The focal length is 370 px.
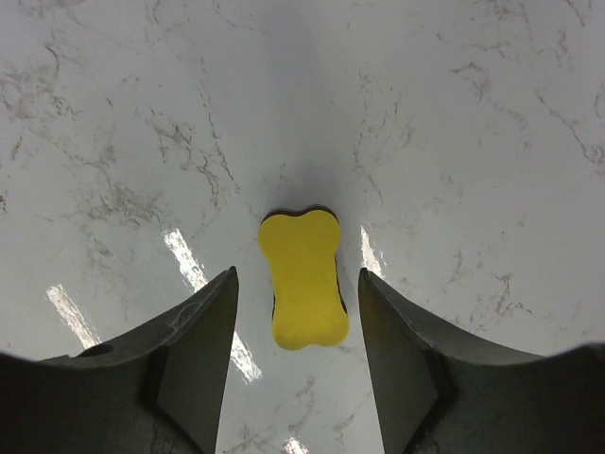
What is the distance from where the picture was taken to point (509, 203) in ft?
0.619

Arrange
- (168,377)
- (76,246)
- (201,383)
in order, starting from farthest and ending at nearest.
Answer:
(76,246), (201,383), (168,377)

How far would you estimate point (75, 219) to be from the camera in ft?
0.631

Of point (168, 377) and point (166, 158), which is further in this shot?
point (166, 158)

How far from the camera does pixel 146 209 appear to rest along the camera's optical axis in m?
0.191

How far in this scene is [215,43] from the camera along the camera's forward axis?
0.172 metres

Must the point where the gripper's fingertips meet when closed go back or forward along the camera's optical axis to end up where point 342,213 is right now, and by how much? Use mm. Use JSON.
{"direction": "forward", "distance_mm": 41}

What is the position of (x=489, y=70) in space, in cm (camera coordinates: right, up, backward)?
(8.9, 7.5, -17.4)

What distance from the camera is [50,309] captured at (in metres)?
0.205

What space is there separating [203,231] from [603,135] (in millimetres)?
206

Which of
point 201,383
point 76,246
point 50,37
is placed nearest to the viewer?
point 201,383

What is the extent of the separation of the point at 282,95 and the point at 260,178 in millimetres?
41

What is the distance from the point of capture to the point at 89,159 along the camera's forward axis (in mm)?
185

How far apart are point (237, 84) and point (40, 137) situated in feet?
0.338

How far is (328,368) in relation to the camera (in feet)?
0.696

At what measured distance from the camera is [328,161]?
0.605 ft

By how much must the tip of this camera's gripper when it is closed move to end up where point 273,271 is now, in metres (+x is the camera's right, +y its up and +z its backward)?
(-0.011, -0.001, -0.031)

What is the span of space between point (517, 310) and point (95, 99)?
0.808 feet

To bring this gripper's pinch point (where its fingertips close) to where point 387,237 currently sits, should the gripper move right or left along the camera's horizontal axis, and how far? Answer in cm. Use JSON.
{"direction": "right", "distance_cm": 4.7}

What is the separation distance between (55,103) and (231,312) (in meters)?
0.138

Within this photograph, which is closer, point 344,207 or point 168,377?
point 168,377

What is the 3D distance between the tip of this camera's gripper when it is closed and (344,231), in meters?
0.054

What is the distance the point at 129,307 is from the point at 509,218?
21.0 cm

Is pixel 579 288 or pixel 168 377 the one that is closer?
pixel 168 377

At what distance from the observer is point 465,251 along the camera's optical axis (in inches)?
7.67

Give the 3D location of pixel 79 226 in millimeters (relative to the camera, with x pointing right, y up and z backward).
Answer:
(-116, 1, -193)

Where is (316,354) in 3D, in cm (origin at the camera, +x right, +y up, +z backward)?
(0.9, -7.2, -21.0)
